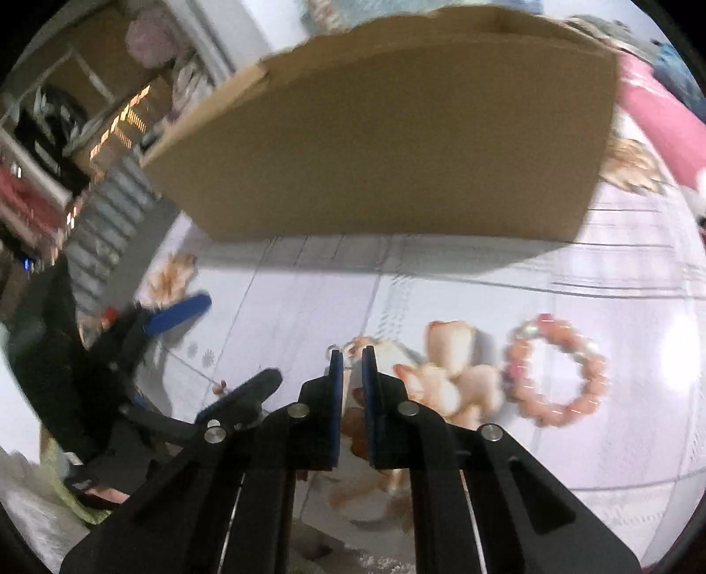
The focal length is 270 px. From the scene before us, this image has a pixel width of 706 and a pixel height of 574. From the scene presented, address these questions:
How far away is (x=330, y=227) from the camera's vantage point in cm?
17.3

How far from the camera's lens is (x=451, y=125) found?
0.084m

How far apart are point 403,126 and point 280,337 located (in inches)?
5.17

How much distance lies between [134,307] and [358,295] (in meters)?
0.175

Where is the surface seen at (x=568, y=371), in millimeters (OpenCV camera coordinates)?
(100, 36, 91)

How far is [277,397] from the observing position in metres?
0.141

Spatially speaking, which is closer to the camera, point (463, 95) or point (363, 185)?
point (463, 95)

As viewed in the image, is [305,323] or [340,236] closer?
[305,323]

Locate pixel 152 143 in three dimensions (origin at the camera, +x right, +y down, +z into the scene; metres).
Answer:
(-1.385, -1.048, 1.319)

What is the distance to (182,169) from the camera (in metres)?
0.140

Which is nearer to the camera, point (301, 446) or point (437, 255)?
point (301, 446)

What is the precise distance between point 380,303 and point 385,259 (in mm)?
28

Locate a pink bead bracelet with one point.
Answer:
(557, 370)

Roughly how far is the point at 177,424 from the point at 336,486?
82 millimetres

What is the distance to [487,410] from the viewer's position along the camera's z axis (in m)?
0.100

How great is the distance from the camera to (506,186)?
102mm

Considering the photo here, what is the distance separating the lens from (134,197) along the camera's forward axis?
1.704 metres

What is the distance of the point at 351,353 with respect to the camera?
0.134m
